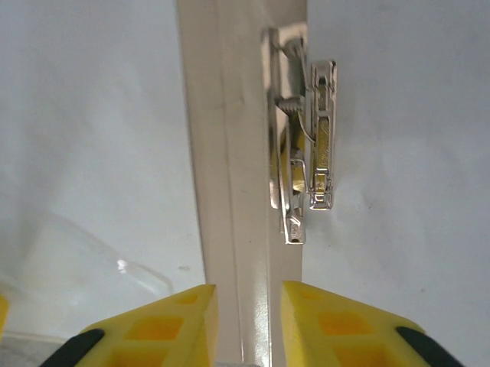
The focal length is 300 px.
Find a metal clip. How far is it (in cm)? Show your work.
Position in the image: (288, 84)
Opposite edges: (269, 135), (332, 132)
Size in pixels = sqrt((332 - 269)^2 + (135 - 132)^2) = 63 px
Actual size ≈ 3.0 cm
Depth = focal length * actual size / size in pixels = 300 * 3.0 / 63 = 14.3 cm
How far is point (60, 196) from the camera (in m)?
0.181
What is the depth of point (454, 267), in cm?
15.7
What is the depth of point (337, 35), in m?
0.129
